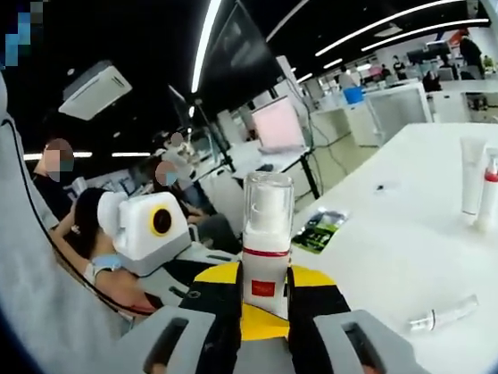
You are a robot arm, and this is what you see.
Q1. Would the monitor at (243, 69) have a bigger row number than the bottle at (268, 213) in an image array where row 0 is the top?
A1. No.

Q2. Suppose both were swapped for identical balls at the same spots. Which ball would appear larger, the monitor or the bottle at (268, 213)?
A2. The bottle.

